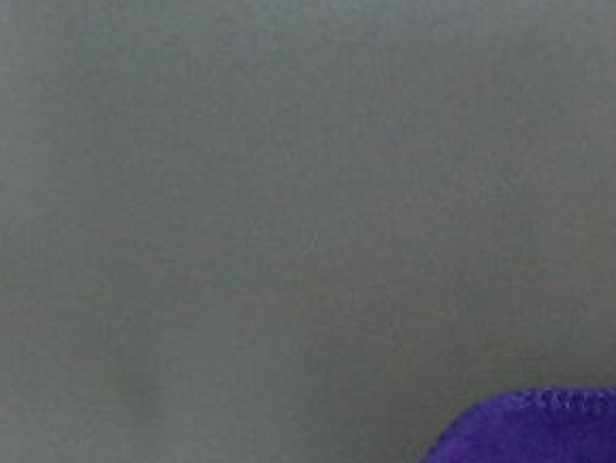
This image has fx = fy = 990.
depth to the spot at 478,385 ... 24.1 cm.
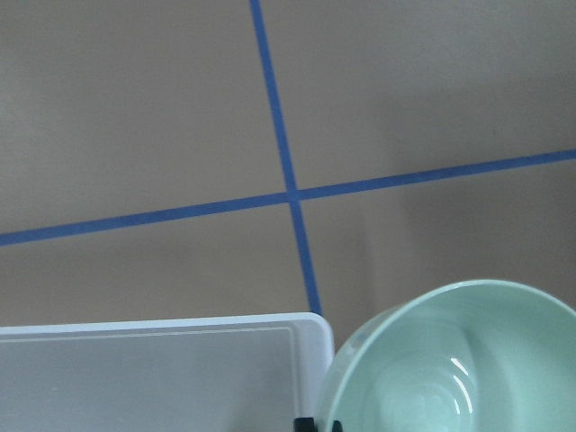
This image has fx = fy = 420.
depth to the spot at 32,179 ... 34.6 cm.
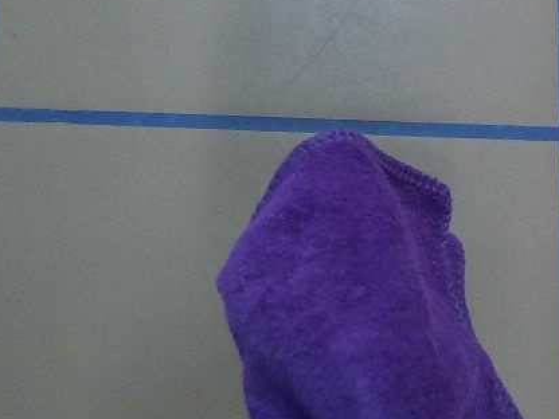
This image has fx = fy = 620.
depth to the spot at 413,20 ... 42.9 cm.
